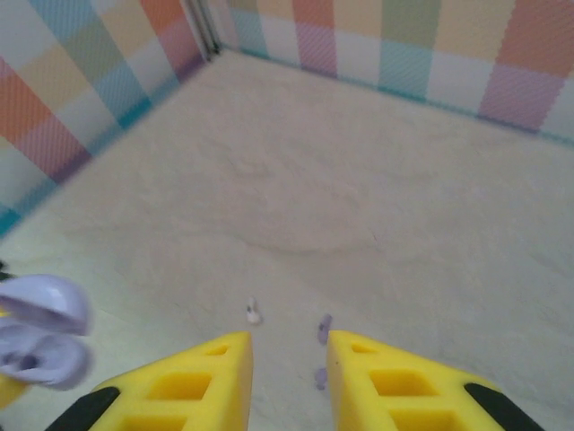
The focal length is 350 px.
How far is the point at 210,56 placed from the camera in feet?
2.770

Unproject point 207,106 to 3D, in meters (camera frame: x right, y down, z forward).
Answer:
(-0.146, -0.214, 0.684)

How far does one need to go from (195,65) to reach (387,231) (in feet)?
2.097

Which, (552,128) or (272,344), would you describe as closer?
(272,344)

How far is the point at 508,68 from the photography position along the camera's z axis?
18.90 inches

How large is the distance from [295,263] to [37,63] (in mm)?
549

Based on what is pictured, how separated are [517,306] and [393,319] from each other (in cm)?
13.4

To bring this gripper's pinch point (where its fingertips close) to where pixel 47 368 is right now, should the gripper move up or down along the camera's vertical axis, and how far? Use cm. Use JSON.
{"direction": "down", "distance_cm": 2.7}

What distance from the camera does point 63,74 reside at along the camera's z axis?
62.4cm

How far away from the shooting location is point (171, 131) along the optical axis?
66.2 cm

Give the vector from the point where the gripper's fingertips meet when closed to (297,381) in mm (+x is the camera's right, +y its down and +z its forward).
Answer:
(14, 144, 289)

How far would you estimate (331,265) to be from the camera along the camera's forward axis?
450mm

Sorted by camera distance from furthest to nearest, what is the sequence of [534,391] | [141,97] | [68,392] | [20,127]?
[141,97], [20,127], [68,392], [534,391]

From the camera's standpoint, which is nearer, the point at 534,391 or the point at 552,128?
the point at 534,391

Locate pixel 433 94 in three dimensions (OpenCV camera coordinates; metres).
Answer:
(0.250, -0.202, 0.580)

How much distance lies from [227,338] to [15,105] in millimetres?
699

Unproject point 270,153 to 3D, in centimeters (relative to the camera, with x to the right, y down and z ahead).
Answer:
(-2.0, -10.3, 57.9)

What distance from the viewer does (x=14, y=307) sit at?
5.78 inches

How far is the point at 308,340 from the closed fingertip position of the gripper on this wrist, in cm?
32.9

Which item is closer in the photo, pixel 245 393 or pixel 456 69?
pixel 245 393

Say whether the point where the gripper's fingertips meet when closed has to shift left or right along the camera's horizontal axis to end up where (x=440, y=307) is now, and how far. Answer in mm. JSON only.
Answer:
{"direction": "right", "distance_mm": 177}

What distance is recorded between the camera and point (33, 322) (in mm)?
150

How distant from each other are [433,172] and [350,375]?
48.5 centimetres

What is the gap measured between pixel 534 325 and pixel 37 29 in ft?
2.658

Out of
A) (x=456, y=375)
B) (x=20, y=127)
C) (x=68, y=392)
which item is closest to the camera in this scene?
(x=456, y=375)

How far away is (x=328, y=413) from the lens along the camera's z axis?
1.179ft

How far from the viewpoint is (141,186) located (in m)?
0.596
